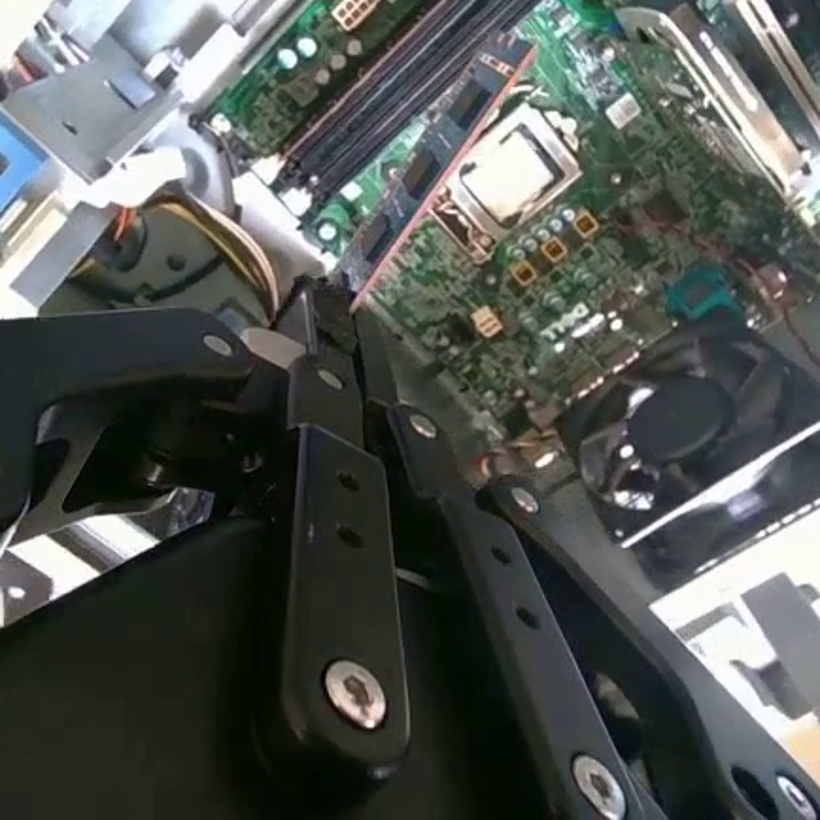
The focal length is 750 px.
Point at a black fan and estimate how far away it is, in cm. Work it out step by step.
Position in the image: (681, 433)
Opposite edges: (597, 496), (782, 359)
Apparent size = √((782 − 597)² + (496 − 359)²) = 230 px
Real size ≈ 8.8 cm
Distance = focal length × real size ÷ apparent size = 750 × 8.8 ÷ 230 = 28.7 cm
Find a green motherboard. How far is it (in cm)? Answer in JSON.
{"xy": [522, 324], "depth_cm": 38.8}
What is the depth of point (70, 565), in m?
0.271
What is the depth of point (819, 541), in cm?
26.0
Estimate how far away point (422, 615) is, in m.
0.085
